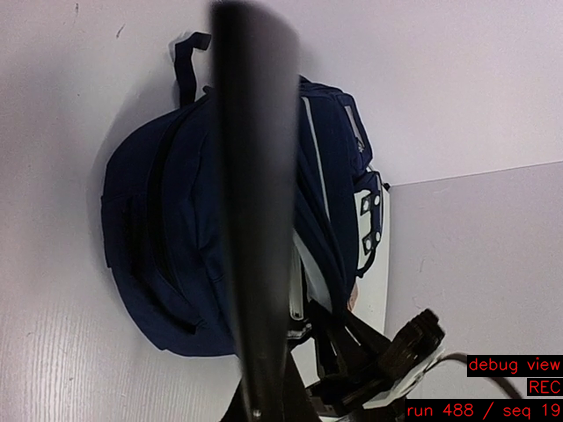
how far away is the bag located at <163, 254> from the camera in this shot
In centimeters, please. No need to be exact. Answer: About 21 cm
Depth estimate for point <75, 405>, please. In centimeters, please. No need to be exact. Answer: About 20 cm
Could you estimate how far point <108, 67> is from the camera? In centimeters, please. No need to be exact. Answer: About 27 cm
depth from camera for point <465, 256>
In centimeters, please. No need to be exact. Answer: About 82 cm
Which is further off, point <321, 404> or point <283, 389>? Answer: Point <321, 404>
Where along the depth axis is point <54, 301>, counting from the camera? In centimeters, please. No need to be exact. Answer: About 21 cm
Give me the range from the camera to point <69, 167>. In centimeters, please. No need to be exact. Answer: About 23 cm
